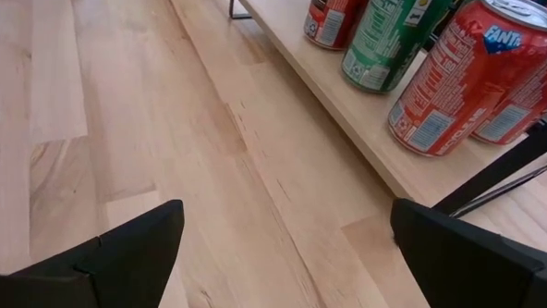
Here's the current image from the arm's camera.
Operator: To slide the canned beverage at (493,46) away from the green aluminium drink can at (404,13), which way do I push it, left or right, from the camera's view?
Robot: right
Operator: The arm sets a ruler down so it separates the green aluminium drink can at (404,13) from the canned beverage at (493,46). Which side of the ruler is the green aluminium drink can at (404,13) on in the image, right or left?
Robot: left
